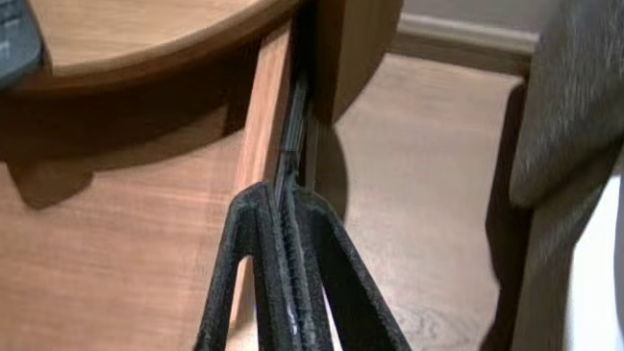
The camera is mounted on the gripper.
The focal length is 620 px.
Q1. So which is further, the spot at <179, 56> or the spot at <486, 39>?
A1. The spot at <486, 39>

Q2. Find which of the spot at <547, 162> and the spot at <49, 339> lies farther from the camera.
A2. The spot at <547, 162>

Q3. How far is the spot at <148, 262> from where the picture was taken? A rough figure will do.
A3. Roughly 14 inches

Q4. Of the spot at <511, 91> and the spot at <199, 102>, which lies nearer to the camera?
A4. The spot at <199, 102>

Q5. Let me check the distance from the spot at <511, 91> to the spot at <199, 102>. A rough figure will do.
A5. Roughly 28 inches

